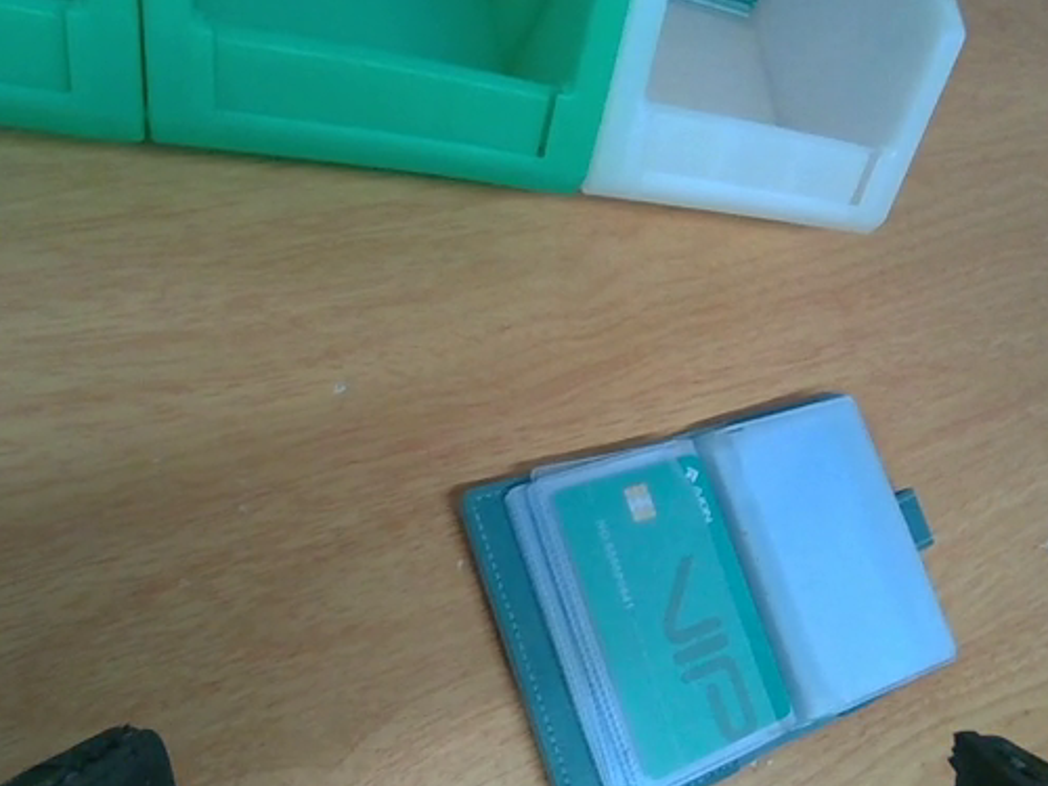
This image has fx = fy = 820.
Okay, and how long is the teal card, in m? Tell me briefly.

Maybe 0.086 m.

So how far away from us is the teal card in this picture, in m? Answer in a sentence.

Its depth is about 0.239 m.

